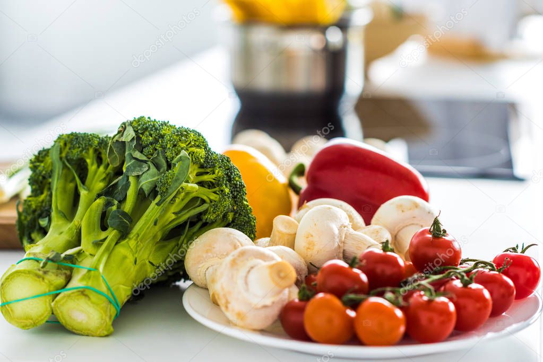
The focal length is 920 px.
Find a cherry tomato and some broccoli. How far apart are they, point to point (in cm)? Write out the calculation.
Cherry tomato: pixel (433, 248), depth ≈ 67.1 cm
Broccoli: pixel (148, 218), depth ≈ 68.3 cm
Difference in the image plane ≈ 21.0 cm
Depth difference = 68.3 - 67.1 = 1.2 cm
Distance = √(difference in the image plane² + depth difference²) = √(21.0² + 1.2²) = 21.0 cm
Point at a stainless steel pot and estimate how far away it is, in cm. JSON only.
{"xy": [300, 56], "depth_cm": 125.7}
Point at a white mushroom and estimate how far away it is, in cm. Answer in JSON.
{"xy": [253, 286], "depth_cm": 63.3}
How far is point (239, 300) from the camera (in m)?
0.63
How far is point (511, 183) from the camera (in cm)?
105.5
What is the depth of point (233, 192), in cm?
73.7
